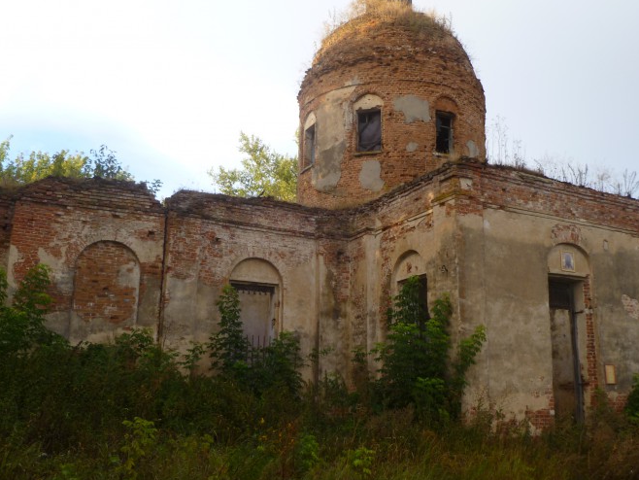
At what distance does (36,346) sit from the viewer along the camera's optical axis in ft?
33.4

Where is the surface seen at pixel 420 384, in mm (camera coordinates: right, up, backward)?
(1607, -2303, -9869)

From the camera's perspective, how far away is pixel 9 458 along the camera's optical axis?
20.8 feet

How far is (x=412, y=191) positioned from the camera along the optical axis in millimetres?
12006

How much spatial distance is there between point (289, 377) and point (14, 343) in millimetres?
4914

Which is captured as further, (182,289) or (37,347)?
(182,289)

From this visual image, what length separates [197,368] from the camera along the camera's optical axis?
38.7ft

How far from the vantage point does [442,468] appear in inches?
307

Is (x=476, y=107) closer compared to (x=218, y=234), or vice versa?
(x=218, y=234)

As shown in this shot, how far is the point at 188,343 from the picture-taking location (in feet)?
39.1

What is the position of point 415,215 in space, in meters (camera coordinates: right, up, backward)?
(1.84, 0.48, -11.78)

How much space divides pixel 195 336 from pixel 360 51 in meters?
8.69

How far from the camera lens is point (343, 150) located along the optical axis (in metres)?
15.7

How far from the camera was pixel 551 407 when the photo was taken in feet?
35.1

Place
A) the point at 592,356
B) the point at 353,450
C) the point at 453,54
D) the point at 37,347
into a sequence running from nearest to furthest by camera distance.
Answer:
the point at 353,450, the point at 37,347, the point at 592,356, the point at 453,54

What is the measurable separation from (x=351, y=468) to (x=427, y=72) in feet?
36.8

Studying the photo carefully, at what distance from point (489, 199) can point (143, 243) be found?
6.66 metres

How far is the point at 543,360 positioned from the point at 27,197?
9775 millimetres

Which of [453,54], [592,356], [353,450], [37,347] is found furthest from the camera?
[453,54]

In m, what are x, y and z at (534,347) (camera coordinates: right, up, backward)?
(3.76, -1.87, -10.78)

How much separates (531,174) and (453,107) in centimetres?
501

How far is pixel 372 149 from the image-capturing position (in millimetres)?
15511

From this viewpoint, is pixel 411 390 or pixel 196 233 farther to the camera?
pixel 196 233
